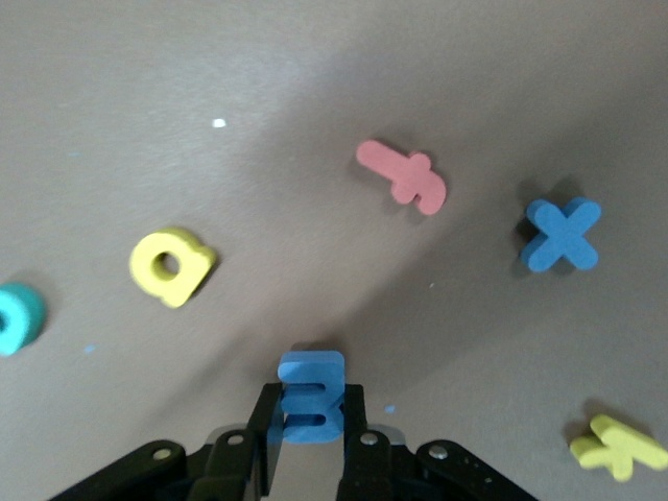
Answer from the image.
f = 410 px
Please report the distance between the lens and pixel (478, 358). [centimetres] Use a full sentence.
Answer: The estimated depth of pixel (478, 358) from the camera is 16.0 cm.
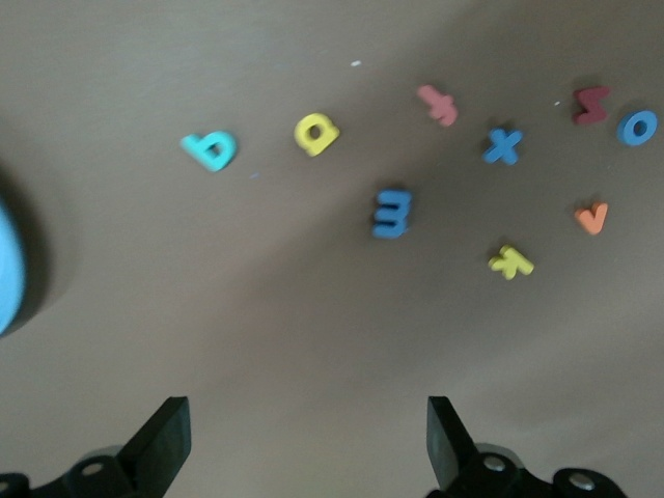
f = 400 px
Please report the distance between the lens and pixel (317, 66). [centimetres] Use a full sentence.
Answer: The estimated depth of pixel (317, 66) from the camera is 27.3 cm.
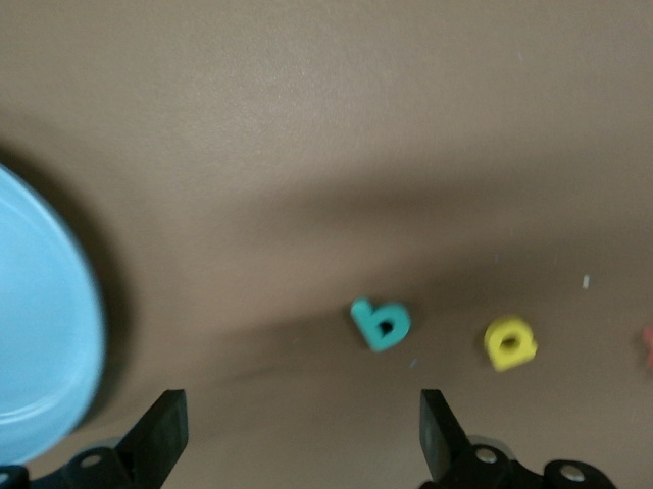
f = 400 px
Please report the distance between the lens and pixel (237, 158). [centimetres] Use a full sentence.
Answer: The estimated depth of pixel (237, 158) from the camera is 20.6 cm.
